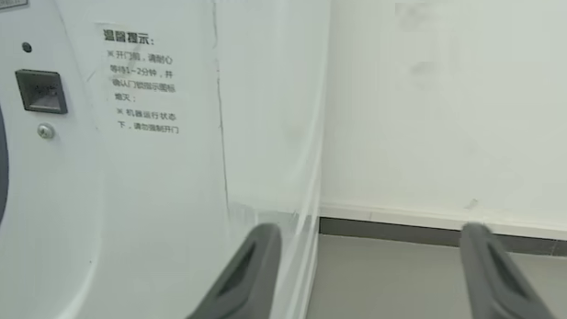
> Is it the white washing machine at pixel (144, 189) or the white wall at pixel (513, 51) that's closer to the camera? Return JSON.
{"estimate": "white washing machine"}
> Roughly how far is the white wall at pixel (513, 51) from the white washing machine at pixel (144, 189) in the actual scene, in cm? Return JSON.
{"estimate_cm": 71.1}
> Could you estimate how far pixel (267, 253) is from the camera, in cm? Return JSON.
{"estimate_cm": 10.2}
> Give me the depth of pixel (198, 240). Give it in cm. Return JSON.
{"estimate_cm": 26.7}
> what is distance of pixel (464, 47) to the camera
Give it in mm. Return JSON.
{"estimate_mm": 770}
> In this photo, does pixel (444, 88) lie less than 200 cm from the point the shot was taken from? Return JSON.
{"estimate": true}
